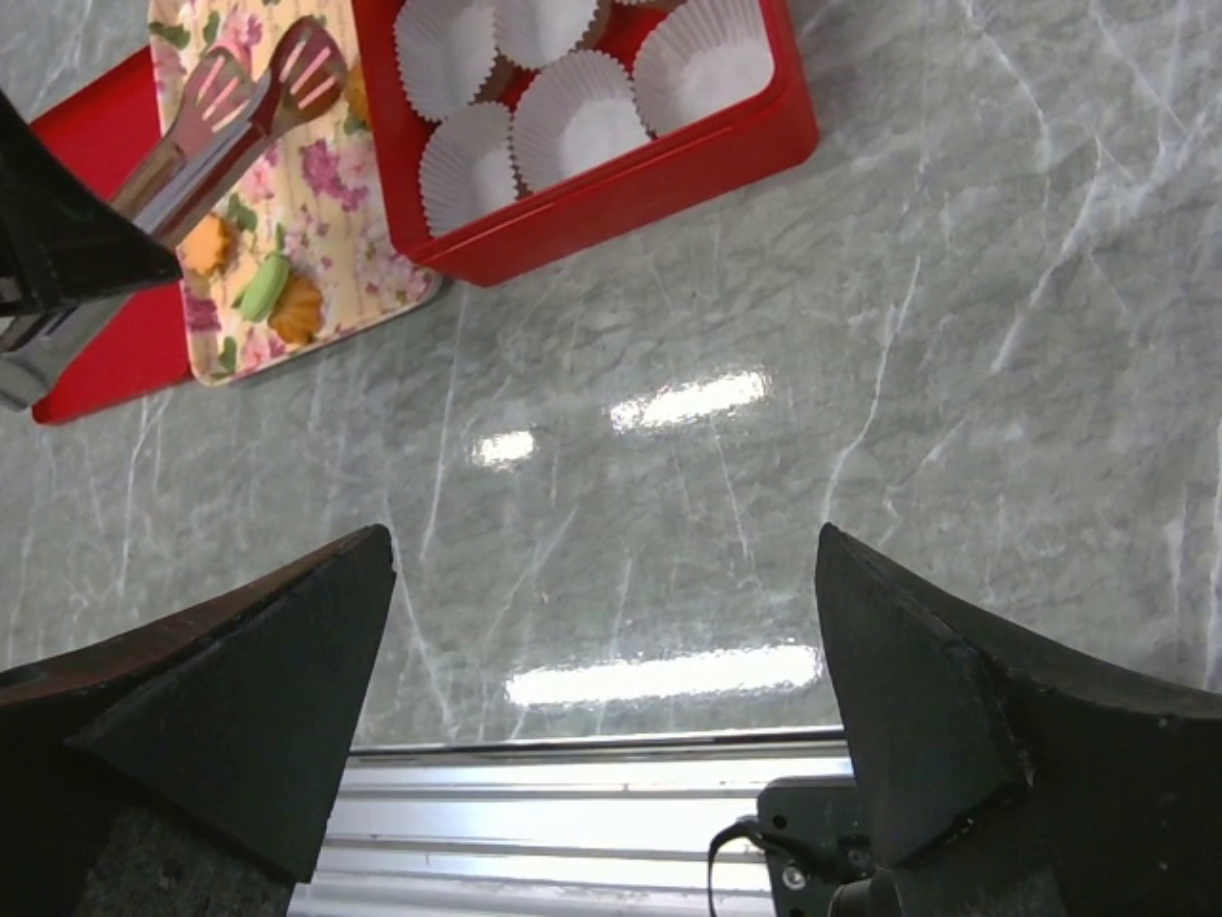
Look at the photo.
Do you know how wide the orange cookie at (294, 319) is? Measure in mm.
About 29 mm across.
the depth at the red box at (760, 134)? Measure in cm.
It's about 30.8 cm away.
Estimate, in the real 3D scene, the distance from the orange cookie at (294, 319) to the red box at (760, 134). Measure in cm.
My estimate is 30.6 cm.
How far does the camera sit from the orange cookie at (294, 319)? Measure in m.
Close to 0.461 m.
